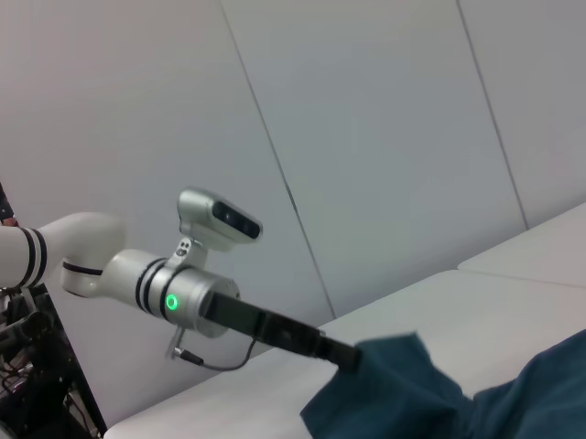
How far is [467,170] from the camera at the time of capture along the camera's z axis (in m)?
1.009

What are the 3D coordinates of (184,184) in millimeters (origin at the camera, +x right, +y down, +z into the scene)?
(-188, -64, 920)

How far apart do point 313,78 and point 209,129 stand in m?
0.198

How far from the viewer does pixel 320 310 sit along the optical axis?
38.39 inches

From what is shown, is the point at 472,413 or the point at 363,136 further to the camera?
the point at 363,136

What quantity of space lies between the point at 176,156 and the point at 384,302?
0.417 m

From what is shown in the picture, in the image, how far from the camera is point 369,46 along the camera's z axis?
3.136 feet

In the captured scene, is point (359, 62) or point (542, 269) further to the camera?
point (359, 62)

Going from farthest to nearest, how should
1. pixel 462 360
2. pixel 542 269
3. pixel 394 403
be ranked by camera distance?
pixel 542 269, pixel 462 360, pixel 394 403

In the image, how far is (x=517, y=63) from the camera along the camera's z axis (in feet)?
3.312

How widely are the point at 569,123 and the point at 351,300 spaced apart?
1.729 ft

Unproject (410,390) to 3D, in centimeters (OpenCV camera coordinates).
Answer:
(9.4, 14.2, 46.8)

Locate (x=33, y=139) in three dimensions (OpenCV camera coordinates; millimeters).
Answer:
(-406, -128, 860)

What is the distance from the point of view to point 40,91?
33.70 inches

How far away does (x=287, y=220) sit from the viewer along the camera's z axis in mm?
961

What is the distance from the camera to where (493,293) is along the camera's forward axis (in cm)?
76.3

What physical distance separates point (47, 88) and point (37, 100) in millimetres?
23

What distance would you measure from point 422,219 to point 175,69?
495mm

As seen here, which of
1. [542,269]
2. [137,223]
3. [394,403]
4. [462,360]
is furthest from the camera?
[137,223]

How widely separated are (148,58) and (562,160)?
0.764m

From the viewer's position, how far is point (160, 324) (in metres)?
0.930

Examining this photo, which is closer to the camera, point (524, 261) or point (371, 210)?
point (524, 261)

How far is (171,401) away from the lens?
90.1cm
